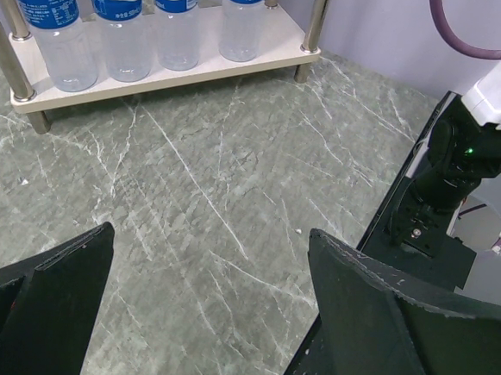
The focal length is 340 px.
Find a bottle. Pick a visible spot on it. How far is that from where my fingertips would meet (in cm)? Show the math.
Where the fingertips would meet: at (210, 234), depth ~ 14.9 cm
Bottle: at (49, 6), depth ~ 38.9 cm
Forward = object depth - fingertip depth = 38.9 - 14.9 = 24.0 cm
Right of the fingertips ~ -19.7 cm
Down from the fingertips ~ -23.7 cm
Distance = sqrt(forward**2 + right**2 + down**2) = sqrt(24.0**2 + (-19.7)**2 + (-23.7)**2) = 39.1 cm
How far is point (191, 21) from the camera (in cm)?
47.6
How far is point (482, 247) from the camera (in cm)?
45.4
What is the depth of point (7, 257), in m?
0.404
